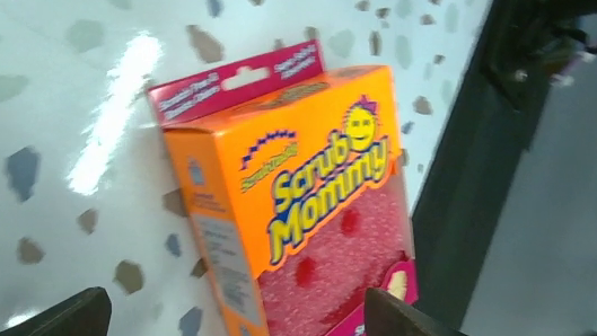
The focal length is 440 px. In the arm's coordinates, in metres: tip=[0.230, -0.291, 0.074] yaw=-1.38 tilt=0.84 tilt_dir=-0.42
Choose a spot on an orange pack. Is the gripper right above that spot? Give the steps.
Orange pack: pixel (286, 150)
Going straight down, the gripper lands at: (165, 254)
Offset right in the image ≈ 0.037 m
Offset up in the image ≈ 0.047 m
Image right, in the arm's axes = (cos(yaw), sin(yaw)) = (cos(-1.38), sin(-1.38)) = (0.190, -0.982)
Image up, in the arm's axes = (-sin(yaw), cos(yaw)) = (0.982, 0.190)
Move = offset right * image right + offset up * image up = 0.037 * (0.190, -0.982) + 0.047 * (0.982, 0.190) = (0.053, -0.027) m
New position = tip + move = (0.230, -0.291) + (0.053, -0.027) = (0.283, -0.318) m
Length of the move = sqrt(0.053^2 + (-0.027)^2) = 0.059 m
Lined up (within 0.02 m)? 0.059 >= 0.02, so no
